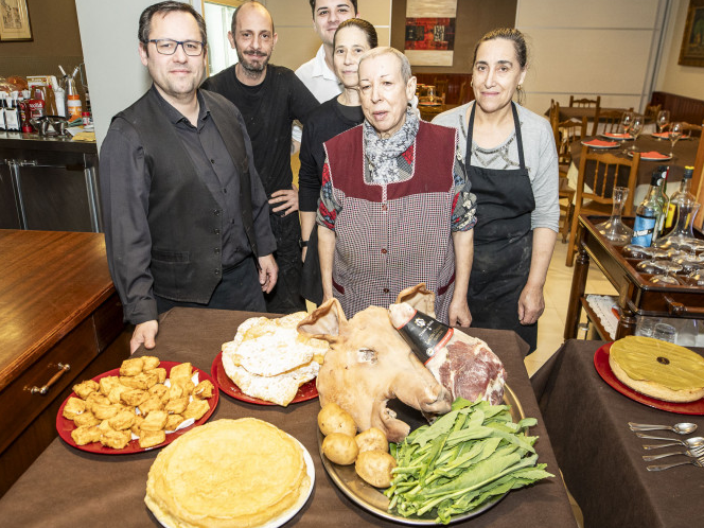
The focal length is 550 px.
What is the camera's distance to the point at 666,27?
289 inches

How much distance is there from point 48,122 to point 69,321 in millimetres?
2827

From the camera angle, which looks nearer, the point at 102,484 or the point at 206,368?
the point at 102,484

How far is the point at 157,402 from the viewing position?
1256 millimetres

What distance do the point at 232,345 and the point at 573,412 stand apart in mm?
1026

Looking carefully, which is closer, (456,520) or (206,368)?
(456,520)

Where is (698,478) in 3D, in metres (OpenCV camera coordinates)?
(0.75, 0.46, 1.21)

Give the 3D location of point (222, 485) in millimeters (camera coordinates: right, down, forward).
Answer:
(-239, 406, 1008)

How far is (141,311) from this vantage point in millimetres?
1671

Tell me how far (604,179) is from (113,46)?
3640 millimetres

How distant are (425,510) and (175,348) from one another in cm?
88

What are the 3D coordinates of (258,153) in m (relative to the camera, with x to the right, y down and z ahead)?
(-0.46, -0.55, 2.71)

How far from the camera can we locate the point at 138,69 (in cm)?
282

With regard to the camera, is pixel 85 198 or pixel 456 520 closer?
pixel 456 520

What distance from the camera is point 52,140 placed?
369 centimetres

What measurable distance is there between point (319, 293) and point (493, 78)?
1.03m

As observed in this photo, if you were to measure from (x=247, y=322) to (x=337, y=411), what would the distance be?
493 mm

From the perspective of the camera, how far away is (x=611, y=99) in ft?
25.4

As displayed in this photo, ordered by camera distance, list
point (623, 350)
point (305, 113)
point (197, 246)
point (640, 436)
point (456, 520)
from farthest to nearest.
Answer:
point (305, 113), point (197, 246), point (623, 350), point (640, 436), point (456, 520)

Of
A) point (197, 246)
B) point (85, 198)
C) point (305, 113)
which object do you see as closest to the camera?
point (197, 246)

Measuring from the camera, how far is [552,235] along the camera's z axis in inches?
85.2

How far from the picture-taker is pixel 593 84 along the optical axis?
767 centimetres

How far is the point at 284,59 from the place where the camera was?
26.4 feet
